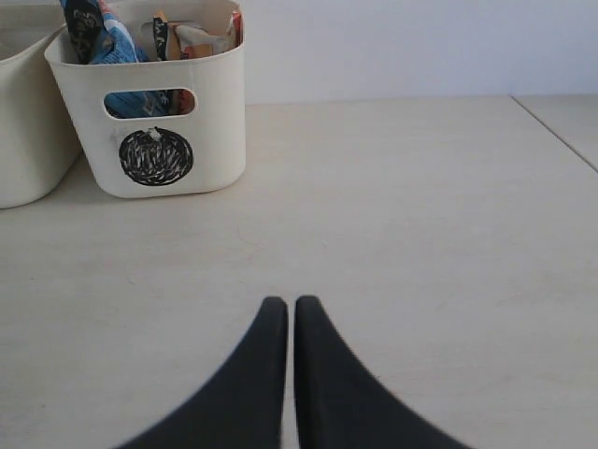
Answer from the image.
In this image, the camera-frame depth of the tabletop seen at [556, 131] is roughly 23.1 in.
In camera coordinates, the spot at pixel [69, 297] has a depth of 14.3 in.
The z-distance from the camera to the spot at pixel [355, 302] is 14.0 in.
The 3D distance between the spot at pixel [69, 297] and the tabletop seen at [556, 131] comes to 22.7 in.
